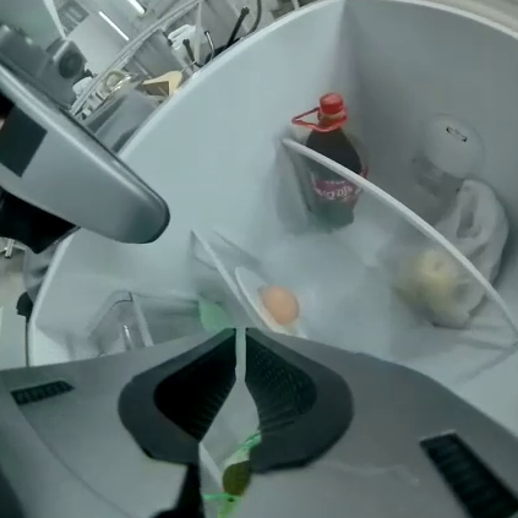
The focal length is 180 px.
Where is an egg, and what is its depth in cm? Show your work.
Position in the image: (281, 303)
Edges: (268, 286), (294, 321)
Apparent span = √((294 - 268)² + (321 - 286)²) = 44 px
Real span ≈ 6.1 cm
Depth = focal length · real span / apparent span = 180 · 6.1 / 44 = 25.0 cm
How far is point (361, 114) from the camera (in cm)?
29.7
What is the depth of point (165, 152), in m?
0.189
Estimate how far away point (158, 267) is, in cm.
31.0
